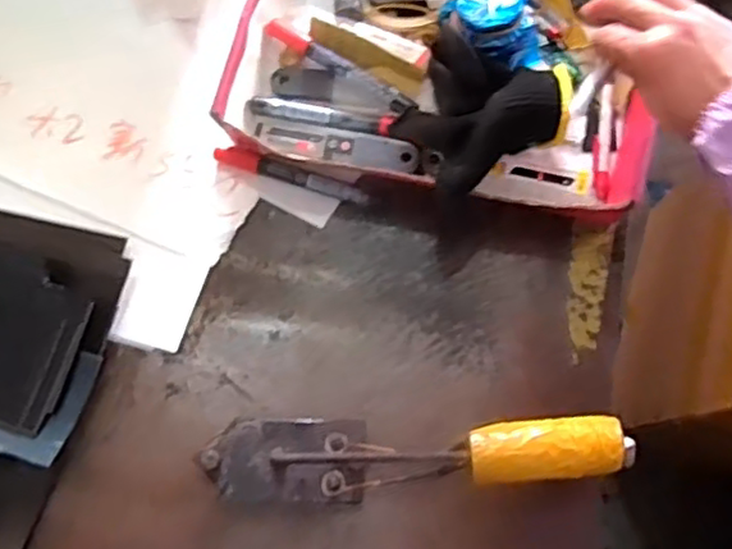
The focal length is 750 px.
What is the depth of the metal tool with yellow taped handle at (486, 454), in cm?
48.9
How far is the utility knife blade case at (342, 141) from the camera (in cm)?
57.8
